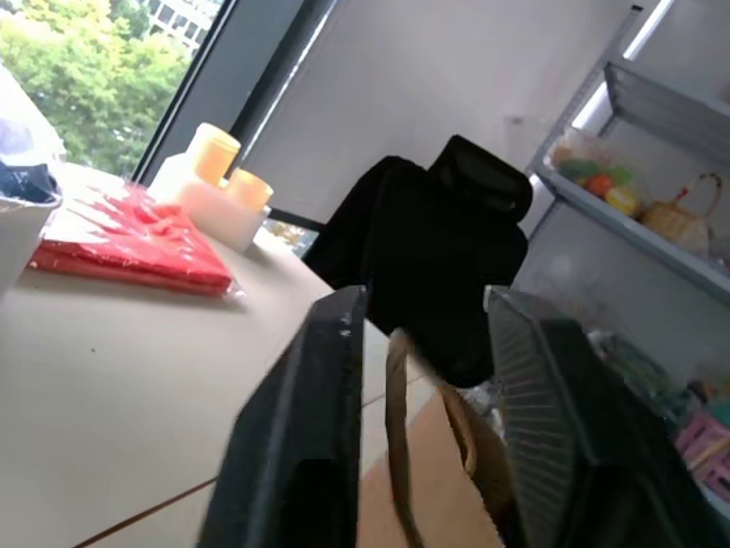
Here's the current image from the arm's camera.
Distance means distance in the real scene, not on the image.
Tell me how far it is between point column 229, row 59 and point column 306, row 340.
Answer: approximately 1081 millimeters
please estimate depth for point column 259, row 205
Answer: approximately 711 millimeters
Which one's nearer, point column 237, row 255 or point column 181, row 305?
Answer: point column 181, row 305
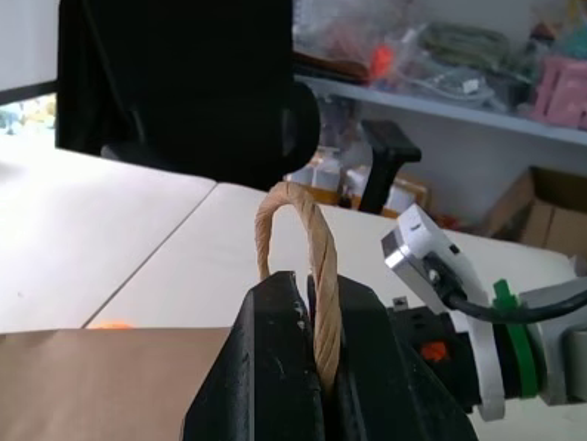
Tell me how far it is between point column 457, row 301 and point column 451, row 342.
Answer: approximately 20 millimeters
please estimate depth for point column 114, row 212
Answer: approximately 582 millimeters
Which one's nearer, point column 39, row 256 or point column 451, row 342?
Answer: point column 451, row 342
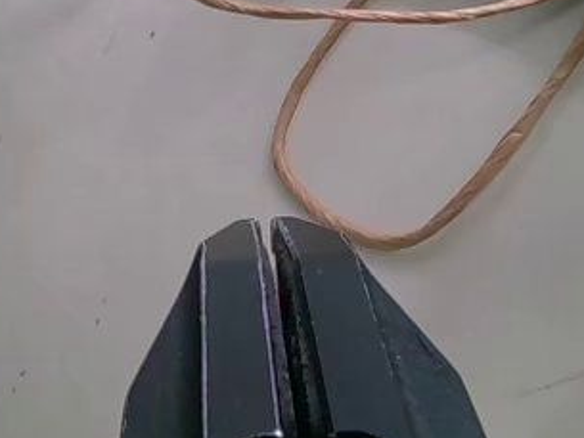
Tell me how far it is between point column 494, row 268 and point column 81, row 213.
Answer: approximately 143 millimeters
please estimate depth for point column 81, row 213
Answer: approximately 258 millimeters
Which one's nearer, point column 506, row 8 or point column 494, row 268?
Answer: point column 494, row 268
